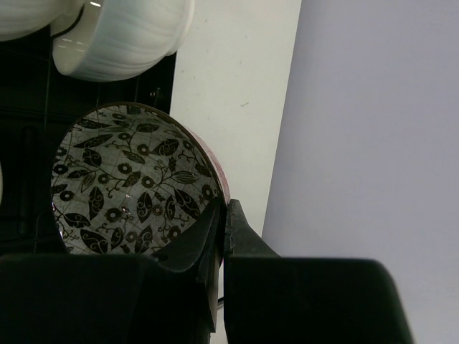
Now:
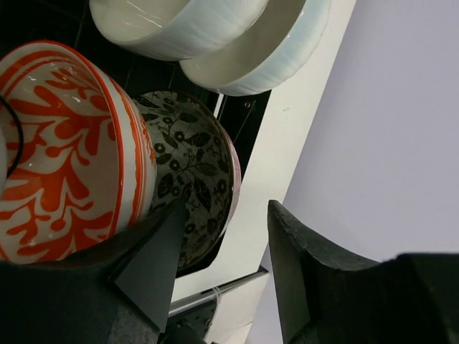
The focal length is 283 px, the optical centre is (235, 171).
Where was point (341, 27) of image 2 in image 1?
[294, 13]
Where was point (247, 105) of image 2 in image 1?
[153, 95]
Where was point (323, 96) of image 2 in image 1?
[293, 87]
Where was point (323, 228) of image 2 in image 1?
[316, 226]
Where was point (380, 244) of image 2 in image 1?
[378, 232]
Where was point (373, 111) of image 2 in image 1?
[344, 92]
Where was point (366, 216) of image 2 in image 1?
[357, 204]
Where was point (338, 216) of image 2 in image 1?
[329, 210]
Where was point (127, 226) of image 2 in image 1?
on the gripper
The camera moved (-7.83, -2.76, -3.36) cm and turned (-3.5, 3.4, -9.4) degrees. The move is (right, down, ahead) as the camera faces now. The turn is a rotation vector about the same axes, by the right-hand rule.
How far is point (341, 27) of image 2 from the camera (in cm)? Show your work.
Same point in image 1: (294, 13)
Lens distortion: small
Without the rotation = (294, 13) rotated by (3.5, -3.4, 9.4) degrees = (305, 3)
Parallax in x = 305 − 341 = -36 px
Pixels from centre = 305 − 235 = 70 px
Depth = (focal length × move right − pixels from centre × move ahead) / parallax = (283 × (-7.83) − 70 × (-3.36)) / (-36) = (-2215.89 − (-235.2)) / (-36) = -1980.69 / (-36) = 55.0 cm
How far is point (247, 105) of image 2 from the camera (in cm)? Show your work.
Same point in image 1: (153, 95)
Lens distortion: small
Without the rotation = (153, 95) rotated by (3.5, -3.4, 9.4) degrees = (148, 60)
Parallax in x = 148 − 247 = -99 px
Pixels from centre = 148 − 235 = -87 px
Depth = (focal length × move right − pixels from centre × move ahead) / parallax = (283 × (-7.83) − (-87) × (-3.36)) / (-99) = (-2215.89 − 292.32) / (-99) = -2508.21 / (-99) = 25.3 cm
